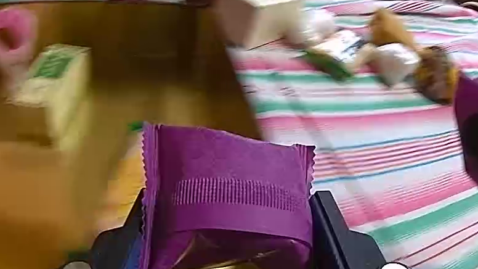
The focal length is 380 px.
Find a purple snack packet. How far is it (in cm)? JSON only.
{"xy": [223, 197], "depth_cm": 9.5}
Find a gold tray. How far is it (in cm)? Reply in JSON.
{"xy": [162, 66], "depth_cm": 32.3}
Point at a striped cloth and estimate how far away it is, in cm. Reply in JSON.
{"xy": [388, 161], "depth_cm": 28.2}
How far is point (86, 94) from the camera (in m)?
0.28
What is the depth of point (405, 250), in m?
0.21
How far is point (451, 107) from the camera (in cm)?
38.5
